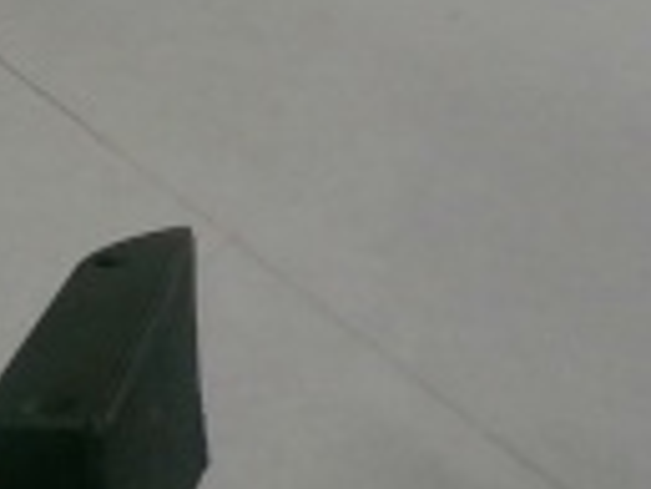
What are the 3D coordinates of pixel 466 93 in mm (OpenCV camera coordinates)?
(24, -26, 186)

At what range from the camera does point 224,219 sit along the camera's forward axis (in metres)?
0.17

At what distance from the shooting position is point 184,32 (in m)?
0.20

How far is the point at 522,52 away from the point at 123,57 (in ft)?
0.23

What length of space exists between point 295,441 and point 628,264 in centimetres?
5.7

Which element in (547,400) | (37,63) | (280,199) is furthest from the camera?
(37,63)

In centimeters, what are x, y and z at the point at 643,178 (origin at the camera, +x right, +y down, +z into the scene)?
(5.1, -1.0, 17.3)

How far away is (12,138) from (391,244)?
6.7 cm

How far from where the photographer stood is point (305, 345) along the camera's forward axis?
6.29 inches

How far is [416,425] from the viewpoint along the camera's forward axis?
0.496 ft

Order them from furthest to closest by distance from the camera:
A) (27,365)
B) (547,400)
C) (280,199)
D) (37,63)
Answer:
(37,63), (280,199), (547,400), (27,365)

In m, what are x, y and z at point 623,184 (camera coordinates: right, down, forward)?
(0.047, -0.010, 0.173)

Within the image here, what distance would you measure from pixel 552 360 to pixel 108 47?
0.10 meters

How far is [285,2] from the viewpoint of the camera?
202 mm

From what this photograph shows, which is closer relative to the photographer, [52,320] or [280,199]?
[52,320]

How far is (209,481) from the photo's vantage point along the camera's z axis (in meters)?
0.15

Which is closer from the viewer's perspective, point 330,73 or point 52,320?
point 52,320

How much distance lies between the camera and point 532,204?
0.17 metres

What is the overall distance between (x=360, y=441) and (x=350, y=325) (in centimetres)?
1.9

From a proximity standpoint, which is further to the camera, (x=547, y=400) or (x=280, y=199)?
(x=280, y=199)

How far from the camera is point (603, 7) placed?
0.20 meters

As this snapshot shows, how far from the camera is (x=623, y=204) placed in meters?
0.17

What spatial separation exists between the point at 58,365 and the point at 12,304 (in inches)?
3.67
